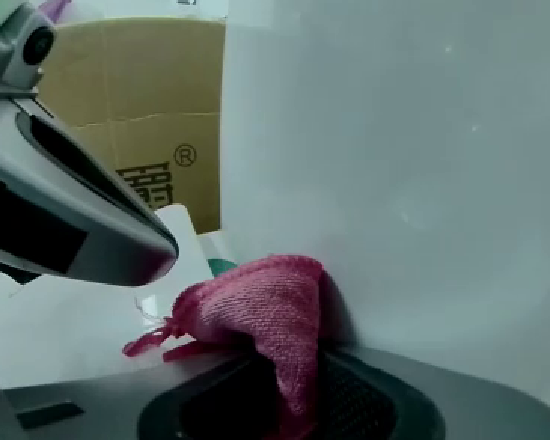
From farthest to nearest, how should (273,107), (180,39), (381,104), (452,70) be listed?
(180,39) → (273,107) → (381,104) → (452,70)

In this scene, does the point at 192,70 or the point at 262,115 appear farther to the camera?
the point at 192,70

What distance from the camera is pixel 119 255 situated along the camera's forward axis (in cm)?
7.7

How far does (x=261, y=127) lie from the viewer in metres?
0.137

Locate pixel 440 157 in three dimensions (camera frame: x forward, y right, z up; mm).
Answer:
(47, 41, 16)

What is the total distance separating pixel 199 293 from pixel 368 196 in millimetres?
87

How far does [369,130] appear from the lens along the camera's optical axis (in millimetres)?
66

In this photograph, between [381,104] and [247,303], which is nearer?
[381,104]

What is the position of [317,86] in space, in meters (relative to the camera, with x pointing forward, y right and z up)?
(0.084, 0.016, 0.054)

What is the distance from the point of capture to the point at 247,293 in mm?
95

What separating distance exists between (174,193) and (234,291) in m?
0.294

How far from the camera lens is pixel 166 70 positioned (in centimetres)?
25.3

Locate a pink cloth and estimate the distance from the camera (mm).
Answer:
(262,306), 92 mm

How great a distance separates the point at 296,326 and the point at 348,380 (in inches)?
1.18

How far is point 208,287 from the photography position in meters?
0.105

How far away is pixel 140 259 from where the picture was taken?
0.278 ft

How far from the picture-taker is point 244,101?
154 millimetres

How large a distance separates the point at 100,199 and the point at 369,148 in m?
0.099
